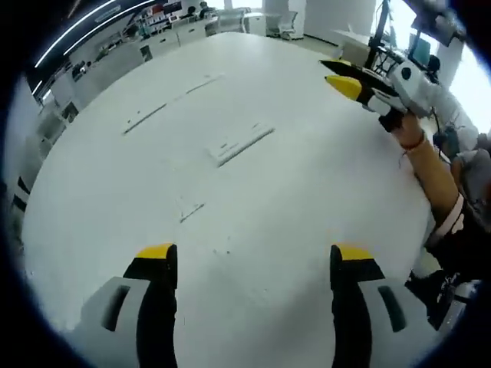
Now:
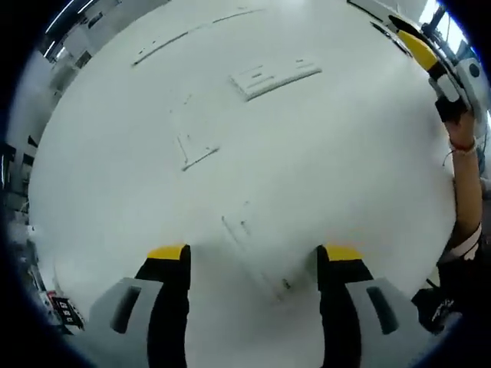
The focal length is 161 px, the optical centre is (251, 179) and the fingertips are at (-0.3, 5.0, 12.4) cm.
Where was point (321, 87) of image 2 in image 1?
[277, 143]
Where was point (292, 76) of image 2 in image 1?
[252, 140]
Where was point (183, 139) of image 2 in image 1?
[177, 198]
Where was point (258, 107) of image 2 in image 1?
[230, 170]
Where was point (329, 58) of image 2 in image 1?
[279, 116]
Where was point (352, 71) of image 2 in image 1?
[300, 121]
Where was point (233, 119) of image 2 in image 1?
[212, 182]
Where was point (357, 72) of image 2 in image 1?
[305, 121]
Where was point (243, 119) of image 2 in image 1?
[219, 182]
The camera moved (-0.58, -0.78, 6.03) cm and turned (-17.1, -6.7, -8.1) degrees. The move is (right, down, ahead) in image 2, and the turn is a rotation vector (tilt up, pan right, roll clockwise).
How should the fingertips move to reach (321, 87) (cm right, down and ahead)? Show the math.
Same point in image 1: (277, 143)
Lens distortion: too large to triangulate
Estimated depth ≈ 15.0 cm
Right of the camera ≈ 8.1 cm
Down from the camera ≈ -10.5 cm
From the fingertips = (right, down, depth) - fingertips = (8.1, -10.5, 15.0) - (-0.3, 5.0, 12.4) = (8.4, -15.5, 2.6) cm
Would closing now pinch that exact spot? no
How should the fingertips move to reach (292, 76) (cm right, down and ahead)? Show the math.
Same point in image 1: (252, 140)
Lens distortion: too large to triangulate
Estimated depth ≈ 15.5 cm
Right of the camera ≈ 4.8 cm
Down from the camera ≈ -12.0 cm
From the fingertips = (right, down, depth) - fingertips = (4.8, -12.0, 15.5) - (-0.3, 5.0, 12.4) = (5.1, -17.0, 3.1) cm
Would closing now pinch that exact spot? no
